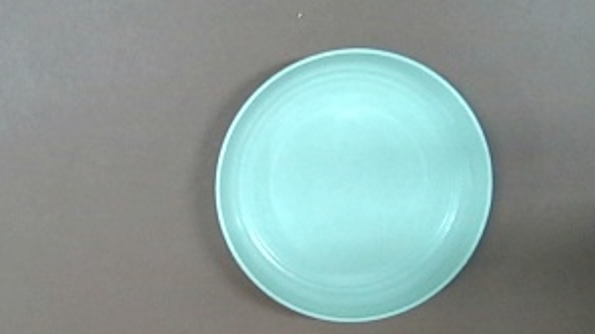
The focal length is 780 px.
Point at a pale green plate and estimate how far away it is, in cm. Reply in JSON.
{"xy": [355, 163], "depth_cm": 53.6}
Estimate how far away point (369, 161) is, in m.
0.535
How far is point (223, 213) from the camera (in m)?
0.531
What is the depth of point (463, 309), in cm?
55.0
